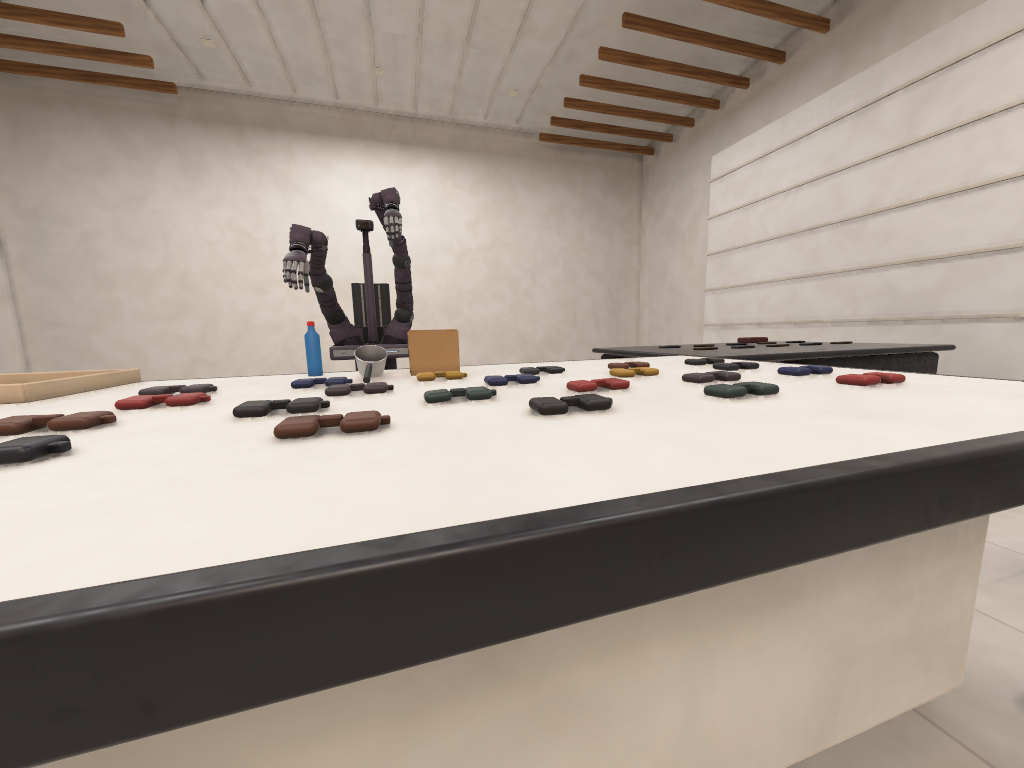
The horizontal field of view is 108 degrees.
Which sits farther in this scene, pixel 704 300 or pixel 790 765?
pixel 704 300

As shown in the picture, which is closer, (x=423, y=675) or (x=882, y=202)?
(x=423, y=675)

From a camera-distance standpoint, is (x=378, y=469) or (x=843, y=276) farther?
(x=843, y=276)

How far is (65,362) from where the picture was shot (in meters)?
4.96

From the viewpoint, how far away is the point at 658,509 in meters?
0.32

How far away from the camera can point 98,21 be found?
367.0cm

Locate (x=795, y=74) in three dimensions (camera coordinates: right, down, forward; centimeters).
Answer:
(325.5, -355.4, 429.9)

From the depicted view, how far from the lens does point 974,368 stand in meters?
2.96

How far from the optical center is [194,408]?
824 millimetres

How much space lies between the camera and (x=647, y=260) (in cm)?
701.7

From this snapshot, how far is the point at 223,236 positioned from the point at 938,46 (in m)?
7.89

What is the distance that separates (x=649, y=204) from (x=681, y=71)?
8.106 ft

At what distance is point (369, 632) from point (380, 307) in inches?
93.82

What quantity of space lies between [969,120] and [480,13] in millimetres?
4388

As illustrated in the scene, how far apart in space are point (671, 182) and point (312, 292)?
6.08m

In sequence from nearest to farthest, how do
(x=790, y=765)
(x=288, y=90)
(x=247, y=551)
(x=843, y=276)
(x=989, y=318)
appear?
(x=247, y=551) < (x=790, y=765) < (x=989, y=318) < (x=843, y=276) < (x=288, y=90)

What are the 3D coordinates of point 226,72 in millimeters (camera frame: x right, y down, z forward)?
(-3601, -3929, 4722)

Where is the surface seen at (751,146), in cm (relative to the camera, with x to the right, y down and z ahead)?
(298.0, -295.5, 465.8)

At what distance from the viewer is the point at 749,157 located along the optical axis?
469.3 centimetres

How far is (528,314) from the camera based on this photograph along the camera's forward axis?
6.71 metres

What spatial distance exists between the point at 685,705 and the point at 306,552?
703 mm

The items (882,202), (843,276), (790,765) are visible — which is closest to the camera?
(790,765)

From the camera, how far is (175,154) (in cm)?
501.7
